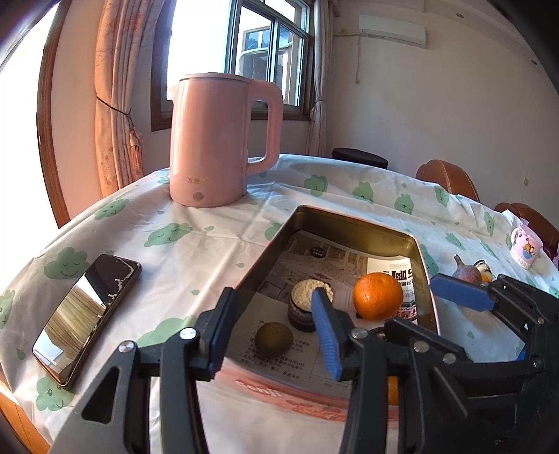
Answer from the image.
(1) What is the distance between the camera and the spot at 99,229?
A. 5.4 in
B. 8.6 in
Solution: B.
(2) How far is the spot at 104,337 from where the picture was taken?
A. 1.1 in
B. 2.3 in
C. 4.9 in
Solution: C.
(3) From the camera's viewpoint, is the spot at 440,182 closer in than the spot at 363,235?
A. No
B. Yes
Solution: A.
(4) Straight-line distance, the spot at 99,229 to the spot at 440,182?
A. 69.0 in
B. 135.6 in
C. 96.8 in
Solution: A.
